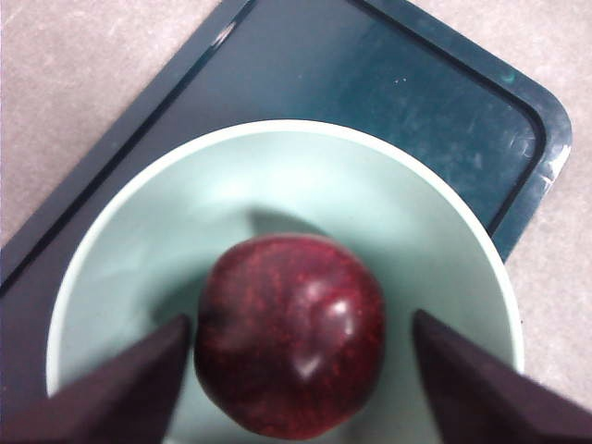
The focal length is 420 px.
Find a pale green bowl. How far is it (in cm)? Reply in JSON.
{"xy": [278, 186], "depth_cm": 15.0}
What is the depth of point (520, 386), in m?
0.080
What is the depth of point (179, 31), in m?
0.193
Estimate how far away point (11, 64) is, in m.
0.187
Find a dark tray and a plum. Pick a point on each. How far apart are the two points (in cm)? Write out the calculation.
Dark tray: pixel (371, 74), depth ≈ 18.9 cm
Plum: pixel (291, 369), depth ≈ 10.3 cm
Offset in the image plane ≈ 10.8 cm
Depth offset = 18.9 - 10.3 = 8.6 cm
Distance = sqrt(offset in the image plane^2 + depth offset^2) = sqrt(10.8^2 + 8.6^2) = 13.8 cm
